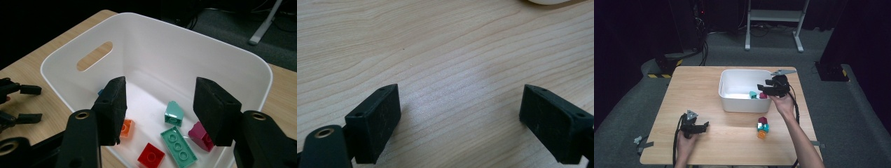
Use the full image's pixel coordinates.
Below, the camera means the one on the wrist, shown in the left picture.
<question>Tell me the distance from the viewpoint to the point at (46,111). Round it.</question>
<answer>Around 14 in.</answer>
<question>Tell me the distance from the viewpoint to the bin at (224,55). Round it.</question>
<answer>Around 8 in.</answer>
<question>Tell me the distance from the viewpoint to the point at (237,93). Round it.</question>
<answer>Around 9 in.</answer>
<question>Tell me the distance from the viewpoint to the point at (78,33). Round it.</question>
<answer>Around 21 in.</answer>
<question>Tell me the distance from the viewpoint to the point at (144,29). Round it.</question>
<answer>Around 11 in.</answer>
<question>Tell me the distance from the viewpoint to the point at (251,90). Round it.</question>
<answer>Around 8 in.</answer>
